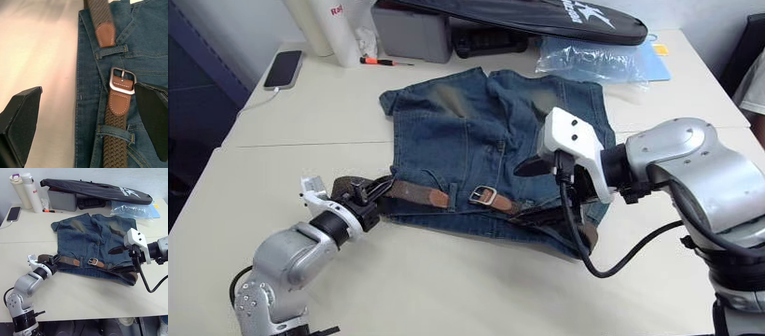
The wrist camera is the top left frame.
[request] From where the camera is, is the point at (164, 41) the more distant one compared to the unfastened buckle at (122, 80)?
[reply] yep
[request] How far away does the point at (24, 158) sit from the point where this was shot in metres? Number only.
[reply] 0.069
[request] Depth reading at the point at (94, 115) in metres? Number only.
[reply] 0.175
[request] Tell me which of the point at (114, 97) and the point at (74, 79) is more distant from the lens.
[reply] point at (74, 79)
[request] how far away is the point at (69, 89) from the camera in this shot
Use metres. Number only.
[reply] 0.191
[request] Is it more than 0.1 meters from the camera to the point at (31, 34)?
[reply] yep
